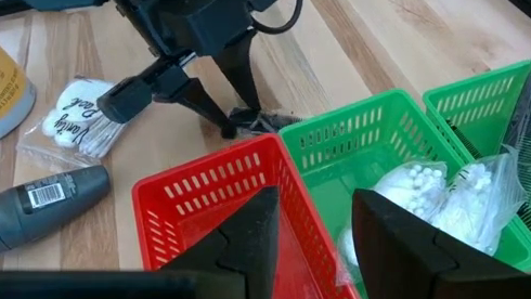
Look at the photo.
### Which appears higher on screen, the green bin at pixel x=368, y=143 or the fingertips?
The green bin at pixel x=368, y=143.

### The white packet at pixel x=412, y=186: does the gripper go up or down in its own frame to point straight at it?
Down.

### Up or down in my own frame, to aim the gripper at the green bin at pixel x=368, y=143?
Down.

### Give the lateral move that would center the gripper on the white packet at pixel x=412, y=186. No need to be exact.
Right: 7 cm.

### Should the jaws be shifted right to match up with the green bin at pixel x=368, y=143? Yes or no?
Yes.

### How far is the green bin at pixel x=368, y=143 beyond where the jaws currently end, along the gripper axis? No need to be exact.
Approximately 20 cm.

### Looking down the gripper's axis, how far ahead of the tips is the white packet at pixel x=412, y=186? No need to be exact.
Approximately 9 cm.

